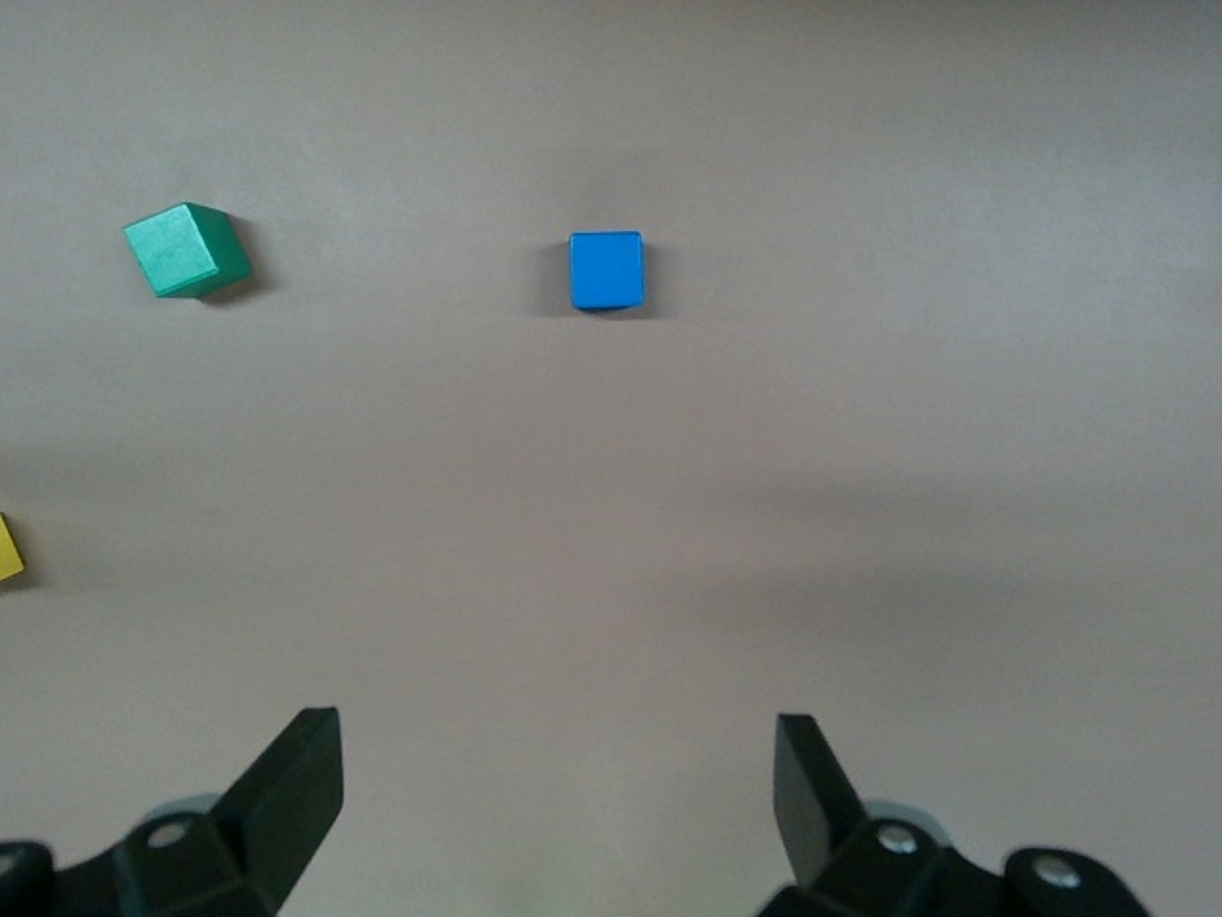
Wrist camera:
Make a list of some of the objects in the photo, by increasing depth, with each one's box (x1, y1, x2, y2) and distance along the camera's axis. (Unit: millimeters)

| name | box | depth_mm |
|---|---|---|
| green cube | [124, 203, 252, 298] | 490 |
| blue cube | [569, 231, 645, 311] | 502 |
| yellow cube | [0, 514, 25, 581] | 565 |

